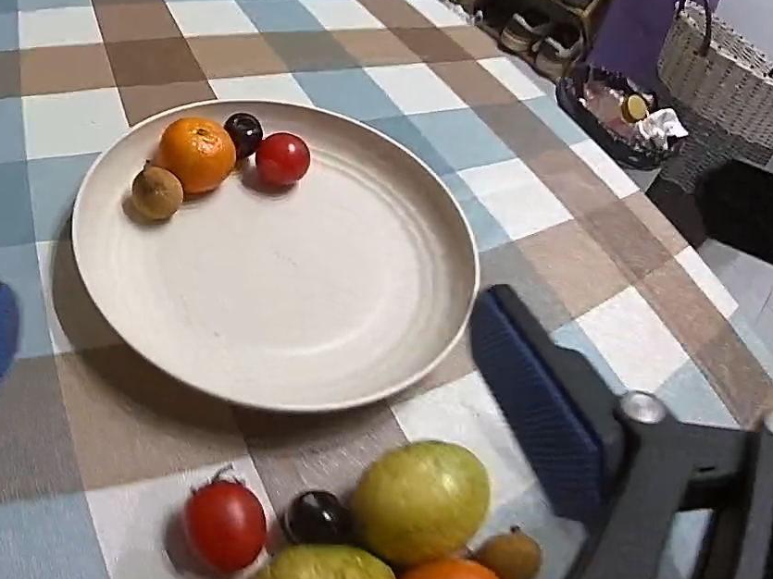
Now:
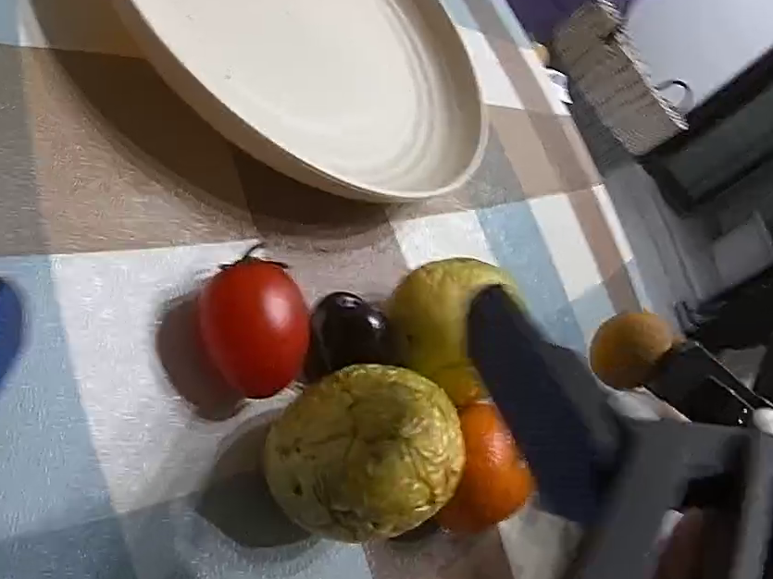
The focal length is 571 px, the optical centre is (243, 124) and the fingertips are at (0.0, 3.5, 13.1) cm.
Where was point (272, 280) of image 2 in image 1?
[234, 497]
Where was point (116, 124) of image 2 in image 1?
[130, 395]
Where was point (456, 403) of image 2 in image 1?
[395, 566]
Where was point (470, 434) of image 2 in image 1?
out of view
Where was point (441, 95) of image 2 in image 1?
[445, 264]
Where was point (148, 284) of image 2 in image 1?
[157, 504]
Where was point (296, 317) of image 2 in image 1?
[251, 521]
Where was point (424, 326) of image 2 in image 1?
[370, 513]
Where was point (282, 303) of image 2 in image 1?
[240, 513]
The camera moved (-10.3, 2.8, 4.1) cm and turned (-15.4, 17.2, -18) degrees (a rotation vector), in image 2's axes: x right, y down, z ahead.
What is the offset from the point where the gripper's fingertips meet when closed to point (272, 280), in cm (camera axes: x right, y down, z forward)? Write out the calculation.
Same point in image 1: (234, 497)
Lens distortion: too large to triangulate
Depth by eye ≈ 14.7 cm
Right of the camera = (x - centre x) × depth / focal length = (272 - 243) × 14.7 / 571 = 0.7 cm
Down from the camera = (y - centre y) × depth / focal length = (280 - 124) × 14.7 / 571 = 4.0 cm
From the fingertips = (right, down, depth) - fingertips = (0.7, 4.0, 14.7) - (0.0, 3.5, 13.1) = (0.7, 0.5, 1.6) cm
Between the fingers? maybe
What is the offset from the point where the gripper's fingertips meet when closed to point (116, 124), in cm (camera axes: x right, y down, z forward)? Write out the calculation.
Same point in image 1: (130, 395)
Lens distortion: too large to triangulate
Depth by eye ≈ 17.8 cm
Right of the camera = (x - centre x) × depth / focal length = (116 - 243) × 17.8 / 571 = -4.0 cm
Down from the camera = (y - centre y) × depth / focal length = (124 - 124) × 17.8 / 571 = 0.0 cm
From the fingertips = (right, down, depth) - fingertips = (-4.0, 0.0, 17.8) - (0.0, 3.5, 13.1) = (-4.0, -3.5, 4.7) cm
Between the fingers? no
